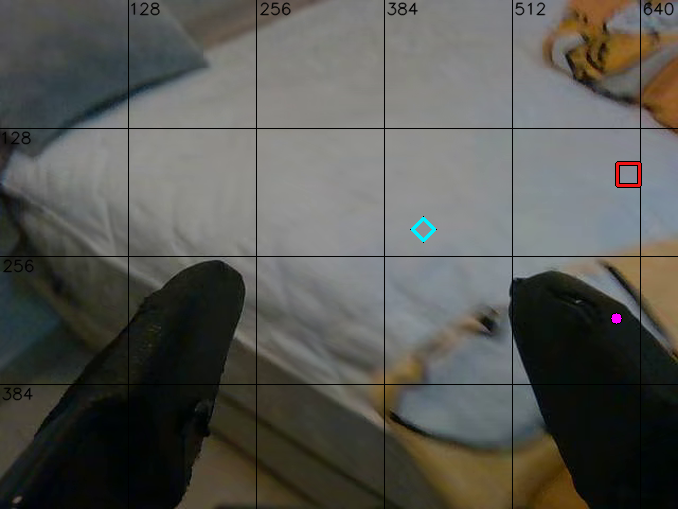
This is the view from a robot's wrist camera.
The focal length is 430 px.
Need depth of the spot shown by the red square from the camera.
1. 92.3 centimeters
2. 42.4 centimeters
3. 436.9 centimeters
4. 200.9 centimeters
2.

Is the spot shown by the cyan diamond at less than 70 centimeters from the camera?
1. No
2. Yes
2.

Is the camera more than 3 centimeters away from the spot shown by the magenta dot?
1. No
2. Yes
2.

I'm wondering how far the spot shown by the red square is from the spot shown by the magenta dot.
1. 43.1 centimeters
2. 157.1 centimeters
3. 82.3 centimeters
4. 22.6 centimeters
1.

